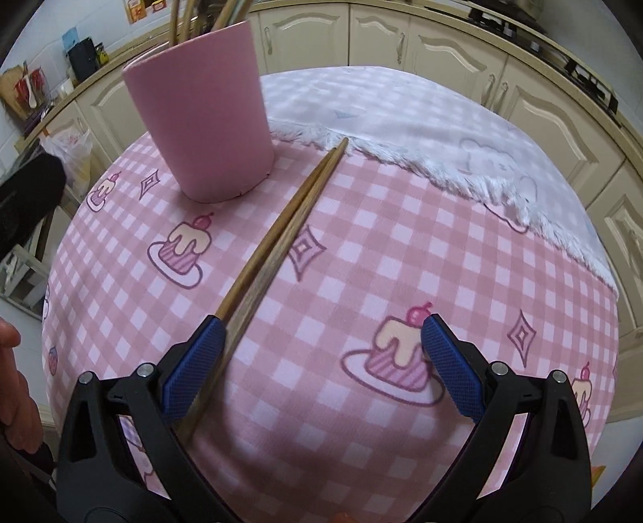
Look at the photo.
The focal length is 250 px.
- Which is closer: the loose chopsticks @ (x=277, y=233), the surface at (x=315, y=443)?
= surface at (x=315, y=443)
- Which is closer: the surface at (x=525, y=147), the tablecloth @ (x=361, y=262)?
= tablecloth @ (x=361, y=262)
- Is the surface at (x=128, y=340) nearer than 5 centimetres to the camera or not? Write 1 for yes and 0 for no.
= 0
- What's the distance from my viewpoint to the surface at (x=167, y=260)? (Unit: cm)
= 13.8
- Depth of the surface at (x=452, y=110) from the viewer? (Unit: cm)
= 21.6
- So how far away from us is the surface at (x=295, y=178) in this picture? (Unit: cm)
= 16.7
